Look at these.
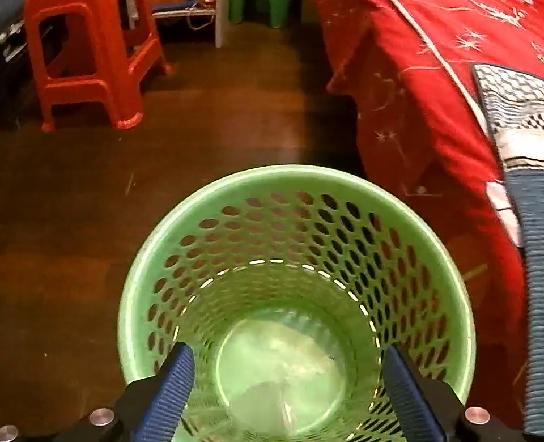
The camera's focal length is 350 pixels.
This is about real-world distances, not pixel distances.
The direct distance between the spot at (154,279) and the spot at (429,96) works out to 13.0 inches.
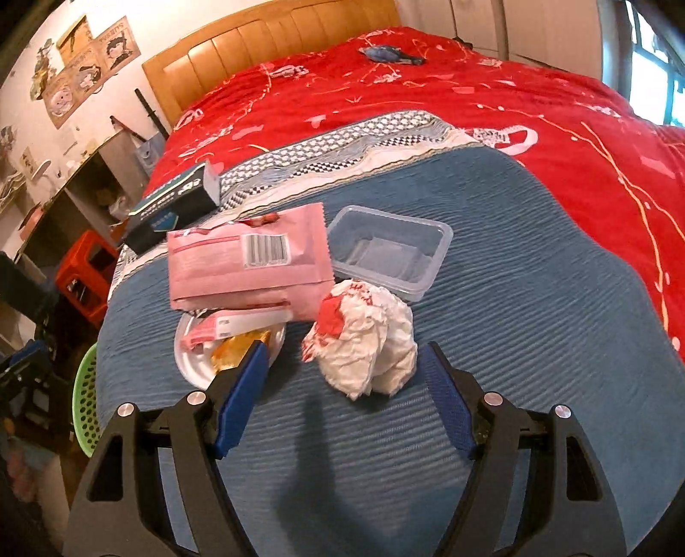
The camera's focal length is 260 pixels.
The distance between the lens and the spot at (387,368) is 4.6 inches.
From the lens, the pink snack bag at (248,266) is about 6.1 inches away.
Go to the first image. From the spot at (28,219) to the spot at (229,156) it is 21.9 inches.
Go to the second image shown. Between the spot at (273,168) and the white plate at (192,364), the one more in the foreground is the white plate at (192,364).
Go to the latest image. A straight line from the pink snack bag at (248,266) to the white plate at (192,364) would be 3.5 inches long.
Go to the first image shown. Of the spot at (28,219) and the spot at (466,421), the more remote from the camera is the spot at (28,219).
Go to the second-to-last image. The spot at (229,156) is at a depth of 35.3 inches.
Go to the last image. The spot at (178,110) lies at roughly 46.0 inches from the camera.
